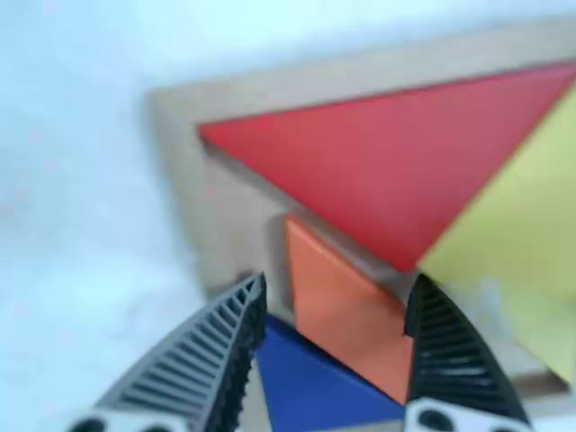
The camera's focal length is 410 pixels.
The range from the camera to the surface at (182, 415) is 8 centimeters.
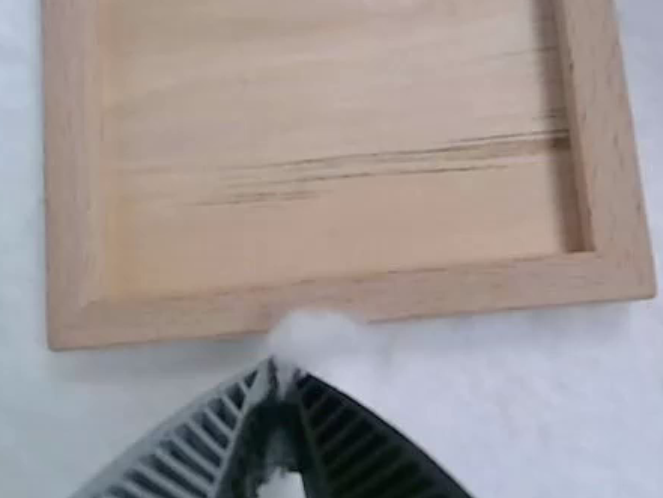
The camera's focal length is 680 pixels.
The range from the camera to the surface at (239, 450) is 10 centimeters.
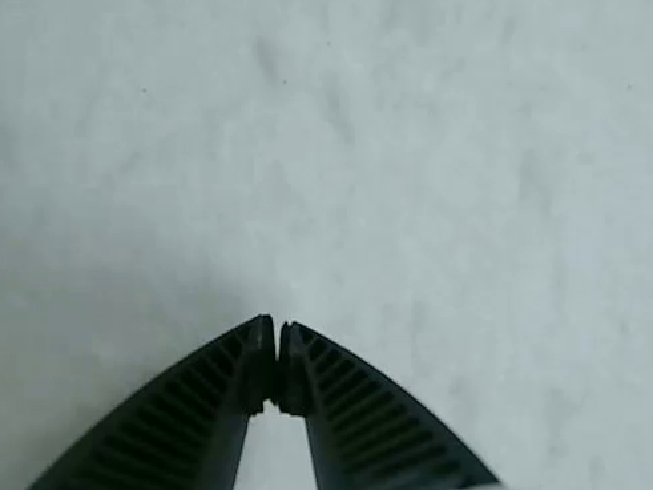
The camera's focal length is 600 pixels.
The range from the camera to the surface at (478, 45) is 16 centimeters.
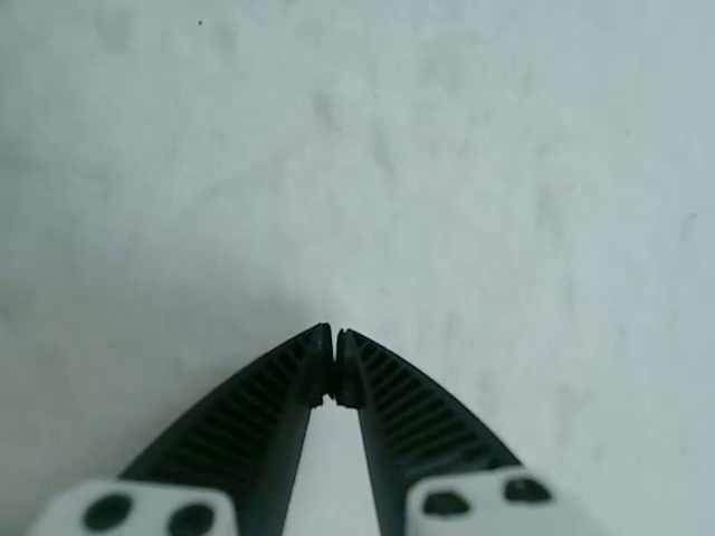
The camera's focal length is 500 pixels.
The range from the camera to the surface at (652, 405) is 18 centimeters.
